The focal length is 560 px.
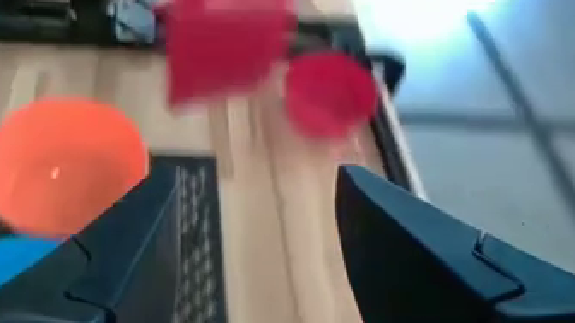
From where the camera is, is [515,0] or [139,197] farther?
[515,0]

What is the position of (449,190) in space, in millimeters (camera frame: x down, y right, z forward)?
(86, 499, 1848)

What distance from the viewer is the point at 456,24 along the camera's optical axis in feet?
8.162

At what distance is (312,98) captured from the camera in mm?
746

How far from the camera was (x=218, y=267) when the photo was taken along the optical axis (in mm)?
418

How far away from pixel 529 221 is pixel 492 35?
987mm

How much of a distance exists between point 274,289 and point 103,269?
1.683 feet

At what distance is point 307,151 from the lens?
0.687m

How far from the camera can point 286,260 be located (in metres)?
0.590

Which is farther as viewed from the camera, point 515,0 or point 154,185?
point 515,0

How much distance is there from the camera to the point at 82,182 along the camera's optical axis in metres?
0.418

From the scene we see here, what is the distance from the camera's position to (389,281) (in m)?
0.090

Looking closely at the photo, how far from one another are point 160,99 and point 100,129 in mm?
270

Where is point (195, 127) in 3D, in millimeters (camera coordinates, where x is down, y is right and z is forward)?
(-42, -111, 668)

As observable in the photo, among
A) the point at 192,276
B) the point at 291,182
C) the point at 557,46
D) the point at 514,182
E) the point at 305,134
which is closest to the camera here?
the point at 192,276

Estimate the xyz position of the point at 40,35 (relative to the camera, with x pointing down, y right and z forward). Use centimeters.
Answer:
(-16.3, -32.1, 68.2)

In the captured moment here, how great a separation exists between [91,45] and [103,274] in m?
0.707

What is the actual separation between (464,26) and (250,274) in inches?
86.48

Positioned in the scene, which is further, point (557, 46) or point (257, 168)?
point (557, 46)

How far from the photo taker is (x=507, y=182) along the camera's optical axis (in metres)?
1.935

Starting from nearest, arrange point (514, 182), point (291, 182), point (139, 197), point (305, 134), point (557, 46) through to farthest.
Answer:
1. point (139, 197)
2. point (291, 182)
3. point (305, 134)
4. point (514, 182)
5. point (557, 46)

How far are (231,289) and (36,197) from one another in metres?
0.224

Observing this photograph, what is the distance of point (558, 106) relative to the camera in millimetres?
2264
